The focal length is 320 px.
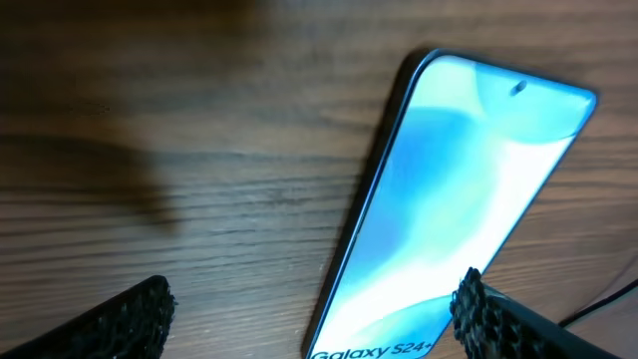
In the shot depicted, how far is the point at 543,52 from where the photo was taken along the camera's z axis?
107mm

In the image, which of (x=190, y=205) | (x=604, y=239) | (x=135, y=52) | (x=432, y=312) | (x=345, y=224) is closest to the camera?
(x=135, y=52)

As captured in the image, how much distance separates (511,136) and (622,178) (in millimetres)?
94

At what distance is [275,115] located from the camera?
9.5cm

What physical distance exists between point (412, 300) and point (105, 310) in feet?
0.412

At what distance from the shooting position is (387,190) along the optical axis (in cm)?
11.1

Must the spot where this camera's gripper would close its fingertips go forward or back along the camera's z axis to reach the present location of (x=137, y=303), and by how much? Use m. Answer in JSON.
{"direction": "back", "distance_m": 0.017}

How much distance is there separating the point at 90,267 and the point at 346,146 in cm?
9.4

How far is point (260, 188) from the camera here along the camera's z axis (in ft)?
0.350

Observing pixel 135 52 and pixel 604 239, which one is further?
pixel 604 239

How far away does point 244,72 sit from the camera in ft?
0.283

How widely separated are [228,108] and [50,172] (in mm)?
51

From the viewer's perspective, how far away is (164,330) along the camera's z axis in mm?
92

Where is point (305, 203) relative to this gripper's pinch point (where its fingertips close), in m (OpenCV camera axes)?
(-0.004, -0.025, 0.019)

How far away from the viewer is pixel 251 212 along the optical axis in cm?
11.1

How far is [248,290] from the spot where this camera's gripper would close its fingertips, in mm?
46

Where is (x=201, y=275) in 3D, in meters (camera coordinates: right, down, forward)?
(-0.044, 0.036, 0.120)

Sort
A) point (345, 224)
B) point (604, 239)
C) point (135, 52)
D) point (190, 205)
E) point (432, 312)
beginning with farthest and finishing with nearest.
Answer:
point (604, 239)
point (432, 312)
point (345, 224)
point (190, 205)
point (135, 52)

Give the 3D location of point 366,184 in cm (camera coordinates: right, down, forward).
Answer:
(1.7, 0.2, 11.6)

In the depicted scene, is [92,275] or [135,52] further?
[92,275]

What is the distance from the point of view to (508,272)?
176 mm

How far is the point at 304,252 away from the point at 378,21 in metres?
0.085

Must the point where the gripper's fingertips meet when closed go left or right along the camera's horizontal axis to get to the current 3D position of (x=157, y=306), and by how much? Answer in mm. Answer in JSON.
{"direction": "left", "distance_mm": 43}

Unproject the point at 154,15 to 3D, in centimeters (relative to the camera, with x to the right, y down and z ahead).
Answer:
(-3.8, -3.8, 7.4)

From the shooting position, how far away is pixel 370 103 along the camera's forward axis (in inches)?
3.95
